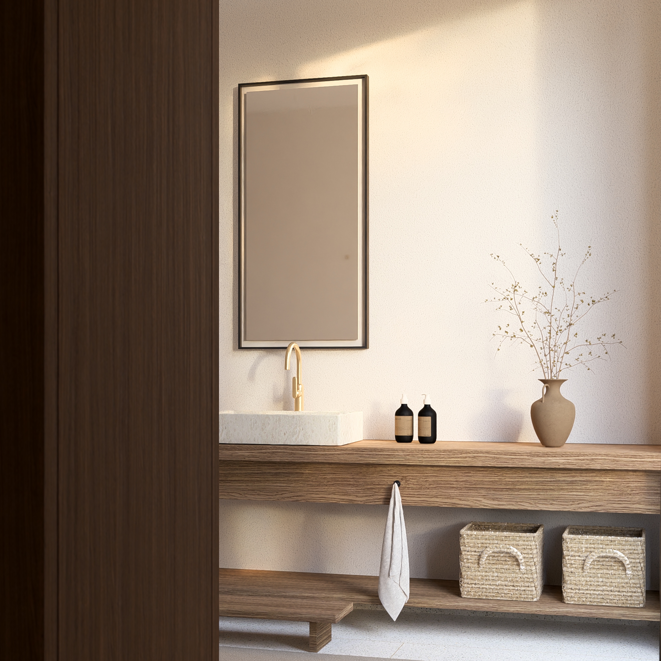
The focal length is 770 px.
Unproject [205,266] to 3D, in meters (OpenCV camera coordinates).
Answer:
(-0.14, -0.07, 0.85)

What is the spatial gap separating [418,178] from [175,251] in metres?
2.54

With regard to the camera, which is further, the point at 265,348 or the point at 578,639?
the point at 265,348

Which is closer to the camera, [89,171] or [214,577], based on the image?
[89,171]

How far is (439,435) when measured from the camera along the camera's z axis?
314 cm

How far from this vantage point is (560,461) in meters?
2.60

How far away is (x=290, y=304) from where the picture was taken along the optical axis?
3.31 metres

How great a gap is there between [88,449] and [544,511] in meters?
2.62

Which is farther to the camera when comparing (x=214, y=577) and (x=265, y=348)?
(x=265, y=348)

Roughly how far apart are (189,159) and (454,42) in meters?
2.66

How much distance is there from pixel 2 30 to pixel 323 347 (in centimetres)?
272

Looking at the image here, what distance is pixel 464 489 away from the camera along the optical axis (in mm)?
2715

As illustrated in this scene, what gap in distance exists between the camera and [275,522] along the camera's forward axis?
329 centimetres

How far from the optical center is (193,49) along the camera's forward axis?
2.76 ft

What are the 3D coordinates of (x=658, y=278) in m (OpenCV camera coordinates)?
(1.25, -0.20, 2.96)

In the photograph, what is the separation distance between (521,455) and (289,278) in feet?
4.11

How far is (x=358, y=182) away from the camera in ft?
10.7

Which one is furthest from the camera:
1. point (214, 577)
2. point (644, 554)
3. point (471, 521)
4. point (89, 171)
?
point (471, 521)

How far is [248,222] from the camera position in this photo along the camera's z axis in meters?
3.37

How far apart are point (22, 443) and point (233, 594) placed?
8.00 feet

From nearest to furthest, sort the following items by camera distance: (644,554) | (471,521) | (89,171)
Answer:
1. (89,171)
2. (644,554)
3. (471,521)

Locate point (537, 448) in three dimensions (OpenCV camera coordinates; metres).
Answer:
(0.73, 0.41, 2.72)

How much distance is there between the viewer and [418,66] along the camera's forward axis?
3.23m
